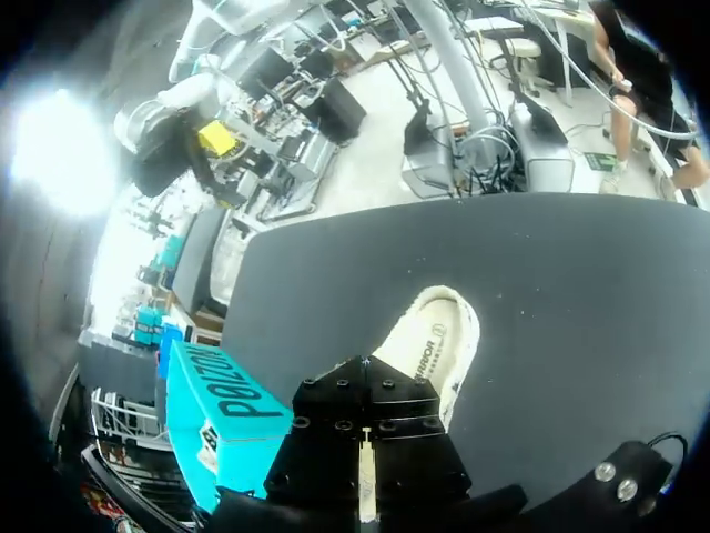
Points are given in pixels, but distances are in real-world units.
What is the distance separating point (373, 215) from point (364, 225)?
0.86 inches

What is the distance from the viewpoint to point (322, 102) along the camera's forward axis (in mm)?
1534

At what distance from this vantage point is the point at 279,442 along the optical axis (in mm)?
235

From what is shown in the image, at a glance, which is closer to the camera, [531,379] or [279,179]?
[531,379]

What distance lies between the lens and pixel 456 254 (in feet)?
0.889

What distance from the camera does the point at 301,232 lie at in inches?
18.68

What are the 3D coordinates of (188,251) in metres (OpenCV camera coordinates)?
(-1.350, -0.187, 1.376)

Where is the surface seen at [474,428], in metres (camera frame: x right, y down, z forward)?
(0.112, 0.159, 0.190)

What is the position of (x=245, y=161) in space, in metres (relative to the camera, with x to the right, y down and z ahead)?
(-1.805, -1.699, 2.828)

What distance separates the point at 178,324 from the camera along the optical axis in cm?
104.4

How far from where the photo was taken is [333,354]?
323 millimetres

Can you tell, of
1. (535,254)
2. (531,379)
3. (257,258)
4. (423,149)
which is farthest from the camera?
(423,149)

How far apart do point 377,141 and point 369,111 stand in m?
0.637

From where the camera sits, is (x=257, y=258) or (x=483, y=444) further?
(x=257, y=258)

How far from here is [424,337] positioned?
0.221 meters

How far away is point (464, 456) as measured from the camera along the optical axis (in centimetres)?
18.1

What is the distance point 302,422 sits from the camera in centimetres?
7.4

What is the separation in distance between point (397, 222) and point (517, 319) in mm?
213

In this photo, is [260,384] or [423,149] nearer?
[260,384]

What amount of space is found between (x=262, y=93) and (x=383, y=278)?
7.248 feet

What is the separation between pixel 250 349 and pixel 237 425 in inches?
10.05

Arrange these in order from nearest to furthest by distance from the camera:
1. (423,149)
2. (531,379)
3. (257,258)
(531,379) → (257,258) → (423,149)

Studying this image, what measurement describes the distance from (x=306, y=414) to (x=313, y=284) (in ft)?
1.086
